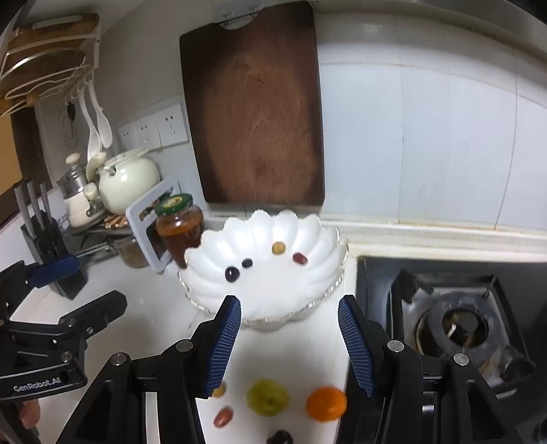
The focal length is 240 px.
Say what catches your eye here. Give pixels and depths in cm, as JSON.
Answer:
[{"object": "green fruit", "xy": [268, 397], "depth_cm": 20.1}, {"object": "gas hob", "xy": [458, 318], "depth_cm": 21.7}, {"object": "white worktop", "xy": [164, 318], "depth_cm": 37.0}, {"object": "scalloped white bowl", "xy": [209, 253], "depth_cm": 45.1}, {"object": "small orange", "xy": [326, 404], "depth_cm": 18.8}, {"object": "green-lidded jar", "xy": [179, 230], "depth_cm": 42.6}]

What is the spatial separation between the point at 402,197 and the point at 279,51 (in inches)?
13.90

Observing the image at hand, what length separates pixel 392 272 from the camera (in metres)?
0.382

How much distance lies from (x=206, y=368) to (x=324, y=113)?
1.361 feet

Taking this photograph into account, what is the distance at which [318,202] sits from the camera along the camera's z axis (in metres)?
0.438

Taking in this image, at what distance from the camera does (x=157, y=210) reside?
419 millimetres

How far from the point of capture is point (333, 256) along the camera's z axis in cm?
39.6

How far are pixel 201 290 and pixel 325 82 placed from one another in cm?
41.5

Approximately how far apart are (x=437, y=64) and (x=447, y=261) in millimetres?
375

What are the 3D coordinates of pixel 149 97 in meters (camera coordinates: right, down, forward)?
(-0.304, -0.305, 0.459)

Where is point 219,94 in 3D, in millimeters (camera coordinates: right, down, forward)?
(-103, -240, 392)

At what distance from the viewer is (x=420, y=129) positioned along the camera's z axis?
1.102ft

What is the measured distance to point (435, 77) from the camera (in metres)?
0.277

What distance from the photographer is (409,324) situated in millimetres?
276

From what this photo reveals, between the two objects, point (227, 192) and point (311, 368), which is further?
point (227, 192)

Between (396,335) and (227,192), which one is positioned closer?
(396,335)

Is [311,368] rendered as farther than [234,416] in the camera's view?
Yes

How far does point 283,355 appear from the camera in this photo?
0.287 meters
